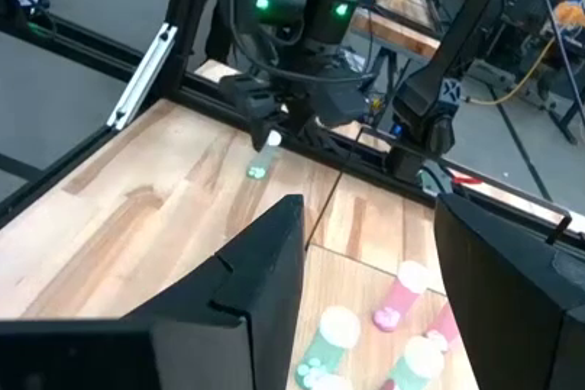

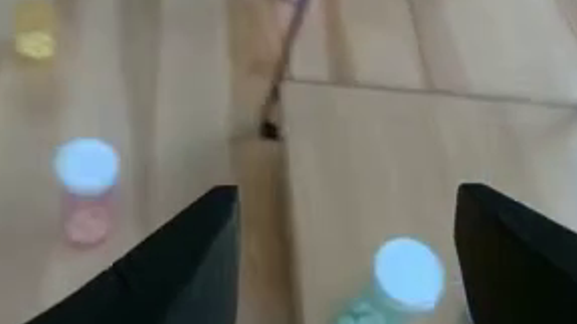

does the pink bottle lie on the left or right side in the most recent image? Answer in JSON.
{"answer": "left"}
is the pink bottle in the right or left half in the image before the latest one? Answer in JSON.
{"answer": "right"}
